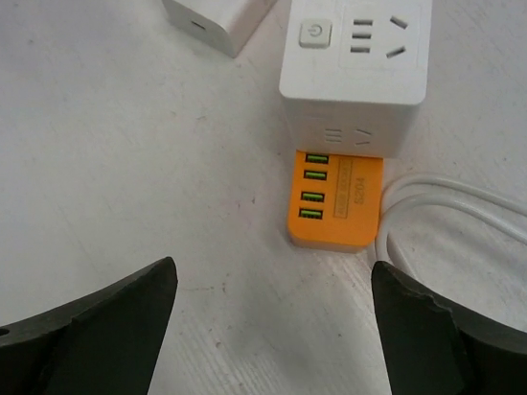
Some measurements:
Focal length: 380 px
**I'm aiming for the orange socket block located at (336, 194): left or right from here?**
Right.

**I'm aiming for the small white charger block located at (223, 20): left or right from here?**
Left.

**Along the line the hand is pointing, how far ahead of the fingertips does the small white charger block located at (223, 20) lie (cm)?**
About 15.9 cm.

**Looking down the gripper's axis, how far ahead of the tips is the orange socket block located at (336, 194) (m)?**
About 0.062 m.

